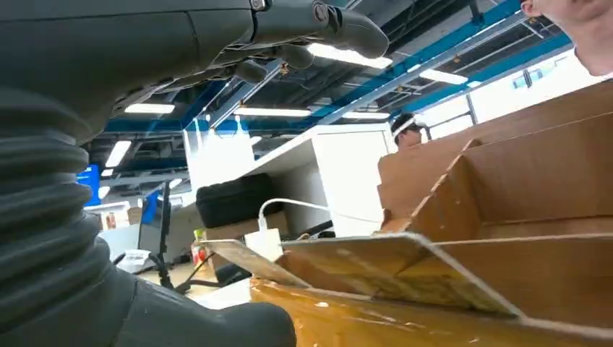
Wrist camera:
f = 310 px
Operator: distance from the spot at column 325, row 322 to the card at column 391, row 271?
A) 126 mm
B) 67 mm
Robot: B) 67 mm
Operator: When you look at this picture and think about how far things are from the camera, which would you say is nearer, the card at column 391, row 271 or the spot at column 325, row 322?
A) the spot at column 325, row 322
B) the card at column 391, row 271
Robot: B) the card at column 391, row 271
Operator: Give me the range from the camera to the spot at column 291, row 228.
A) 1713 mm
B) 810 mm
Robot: B) 810 mm
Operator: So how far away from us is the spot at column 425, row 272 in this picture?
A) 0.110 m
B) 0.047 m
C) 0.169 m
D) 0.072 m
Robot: D) 0.072 m
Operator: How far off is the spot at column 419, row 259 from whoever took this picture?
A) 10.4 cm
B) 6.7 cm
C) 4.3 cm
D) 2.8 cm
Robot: B) 6.7 cm
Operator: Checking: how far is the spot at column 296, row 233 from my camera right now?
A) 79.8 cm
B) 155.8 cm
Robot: A) 79.8 cm
